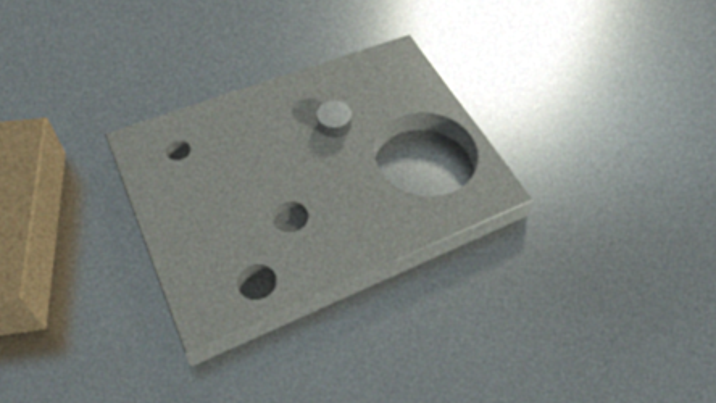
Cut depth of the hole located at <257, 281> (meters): 0.009
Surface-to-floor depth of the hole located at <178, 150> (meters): 0.007
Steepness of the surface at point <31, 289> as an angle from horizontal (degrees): 89
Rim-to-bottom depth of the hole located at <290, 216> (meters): 0.005
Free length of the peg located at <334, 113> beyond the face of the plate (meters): 0.007
